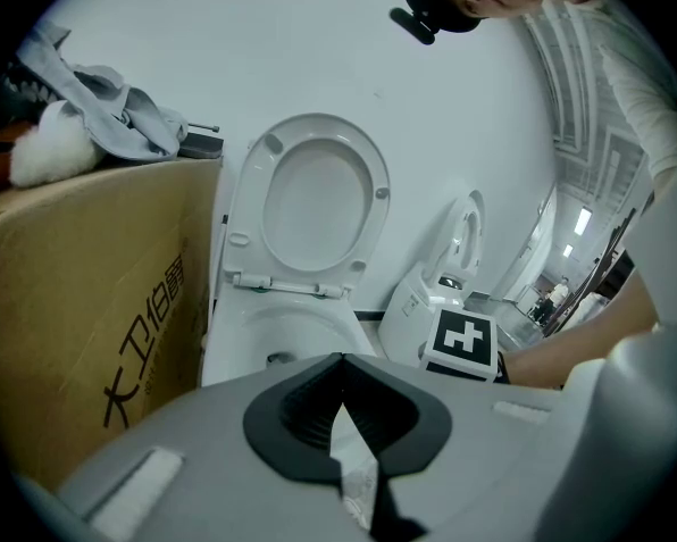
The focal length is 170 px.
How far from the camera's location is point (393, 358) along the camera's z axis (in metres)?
0.857

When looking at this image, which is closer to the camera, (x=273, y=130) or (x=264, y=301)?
(x=273, y=130)

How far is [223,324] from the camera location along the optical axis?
11.36 inches

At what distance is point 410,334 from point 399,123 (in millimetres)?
917

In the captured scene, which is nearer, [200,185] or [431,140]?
[200,185]

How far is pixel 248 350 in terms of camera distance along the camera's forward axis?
14.59 inches

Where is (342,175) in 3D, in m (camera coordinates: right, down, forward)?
(0.009, -0.212, 0.353)

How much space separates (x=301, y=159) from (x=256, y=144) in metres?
0.092

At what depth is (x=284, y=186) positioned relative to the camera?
322 mm

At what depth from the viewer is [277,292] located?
426 millimetres

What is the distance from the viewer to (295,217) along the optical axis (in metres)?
0.361

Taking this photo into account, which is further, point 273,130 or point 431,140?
point 431,140

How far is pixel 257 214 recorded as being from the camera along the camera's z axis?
1.025ft

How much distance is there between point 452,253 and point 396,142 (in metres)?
0.528

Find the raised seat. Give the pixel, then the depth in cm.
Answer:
[316,202], 36.4 cm

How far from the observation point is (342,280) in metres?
0.475

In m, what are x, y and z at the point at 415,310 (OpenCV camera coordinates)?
(0.368, 0.191, 0.771)

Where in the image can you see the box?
[88, 293]

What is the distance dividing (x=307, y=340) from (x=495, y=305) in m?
3.136
